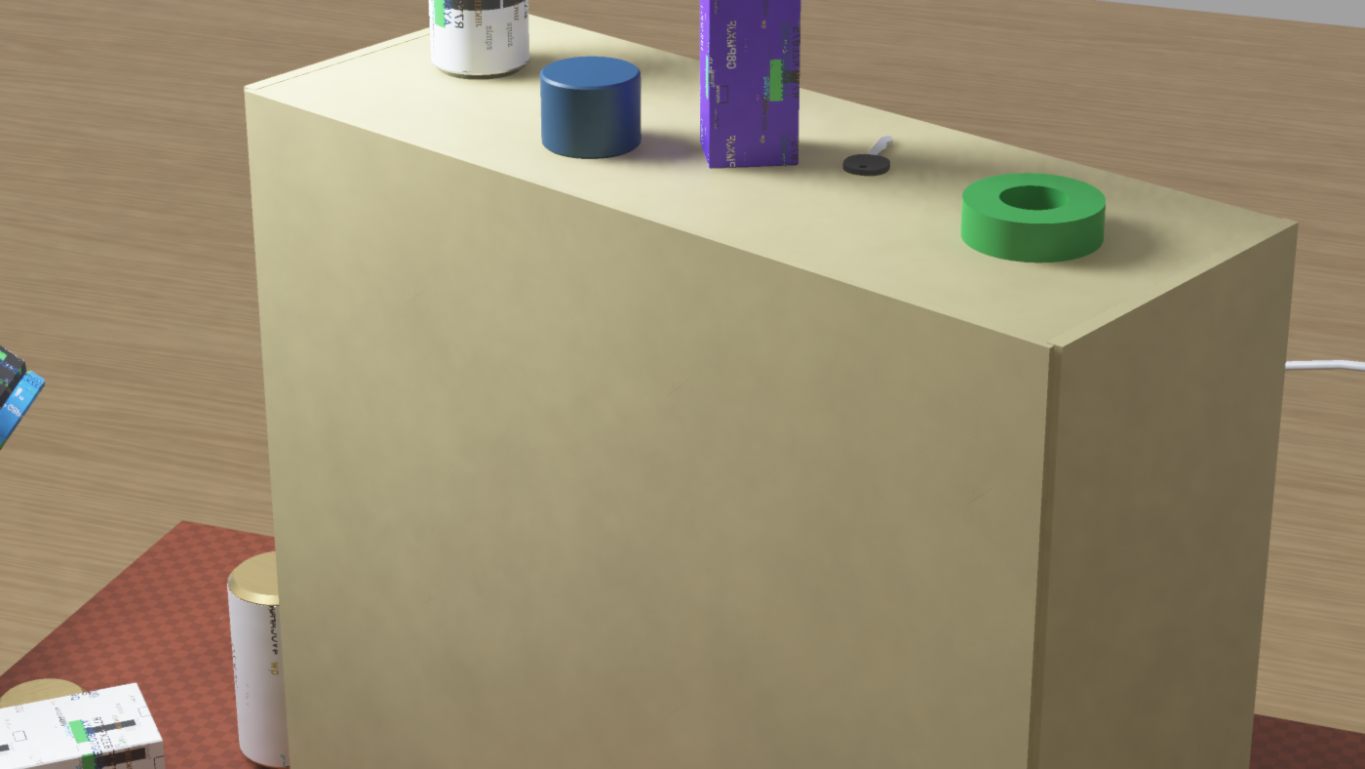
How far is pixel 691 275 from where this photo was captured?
1.37 metres

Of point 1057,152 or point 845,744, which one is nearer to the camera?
point 845,744

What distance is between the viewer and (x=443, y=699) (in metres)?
1.60

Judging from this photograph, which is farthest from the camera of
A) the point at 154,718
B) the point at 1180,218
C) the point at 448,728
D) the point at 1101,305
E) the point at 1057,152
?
the point at 1057,152

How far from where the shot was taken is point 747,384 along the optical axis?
136.5 cm

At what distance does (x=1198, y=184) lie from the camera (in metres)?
5.15

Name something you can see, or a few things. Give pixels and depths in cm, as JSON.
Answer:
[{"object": "key", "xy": [870, 160], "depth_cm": 143.8}]

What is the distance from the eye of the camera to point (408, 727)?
5.347 feet

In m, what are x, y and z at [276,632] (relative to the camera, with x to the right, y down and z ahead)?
(-0.243, 0.149, 1.747)

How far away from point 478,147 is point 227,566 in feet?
2.15

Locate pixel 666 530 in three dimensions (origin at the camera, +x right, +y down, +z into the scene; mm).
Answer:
(-8, 72, 1434)

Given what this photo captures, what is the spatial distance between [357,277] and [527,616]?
19.9 cm

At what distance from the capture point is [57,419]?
4.27 m

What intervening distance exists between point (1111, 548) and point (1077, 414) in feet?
0.28

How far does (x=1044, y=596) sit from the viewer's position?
1287 millimetres

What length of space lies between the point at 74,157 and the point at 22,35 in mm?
767

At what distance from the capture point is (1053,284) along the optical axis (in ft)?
4.27
